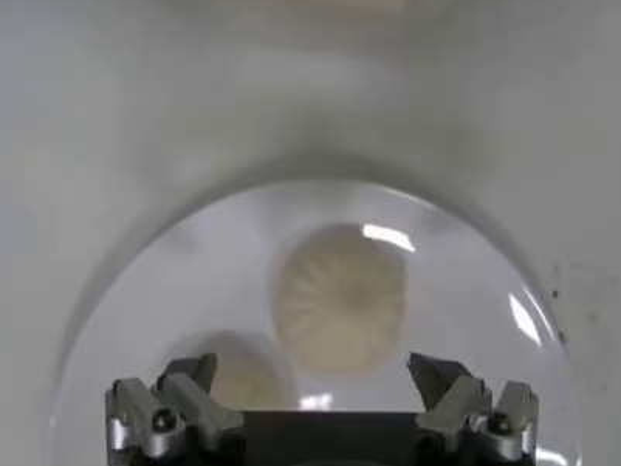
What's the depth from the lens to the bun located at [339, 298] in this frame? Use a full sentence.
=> The distance from the camera to the bun located at [339, 298] is 299mm.
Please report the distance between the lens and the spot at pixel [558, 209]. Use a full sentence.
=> The spot at pixel [558, 209] has a depth from the camera of 339mm.
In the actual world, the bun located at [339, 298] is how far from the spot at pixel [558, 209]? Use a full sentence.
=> The direct distance between the bun located at [339, 298] and the spot at pixel [558, 209] works out to 160mm.
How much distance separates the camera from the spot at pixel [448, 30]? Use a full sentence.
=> In this image, the depth of the spot at pixel [448, 30] is roughly 341mm.
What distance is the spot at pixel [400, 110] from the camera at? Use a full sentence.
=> From the lens, the spot at pixel [400, 110] is about 329mm away.
